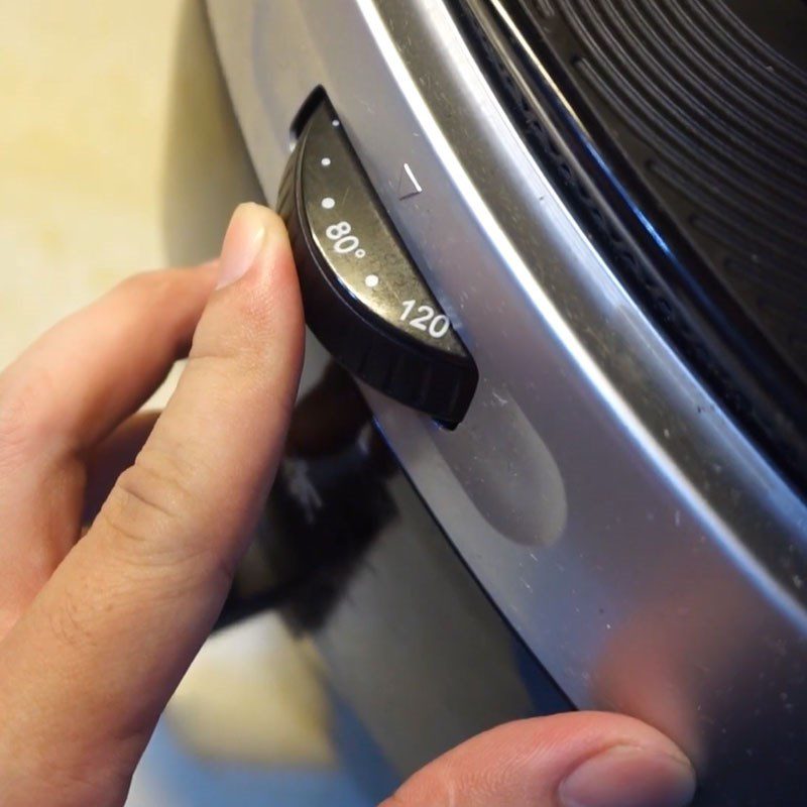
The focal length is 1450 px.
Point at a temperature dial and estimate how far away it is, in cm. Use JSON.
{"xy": [368, 278], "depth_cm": 18.8}
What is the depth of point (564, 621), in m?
0.19
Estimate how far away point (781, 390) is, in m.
0.16
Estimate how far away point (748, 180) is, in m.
0.17
